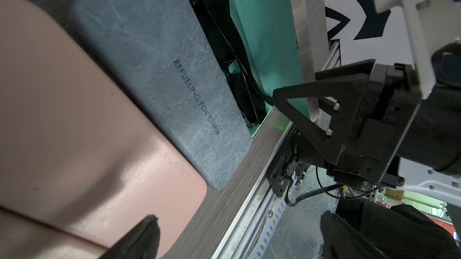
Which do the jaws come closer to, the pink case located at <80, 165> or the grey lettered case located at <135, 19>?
closer: the pink case
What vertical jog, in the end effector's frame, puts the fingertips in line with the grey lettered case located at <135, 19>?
up by 9.2 cm
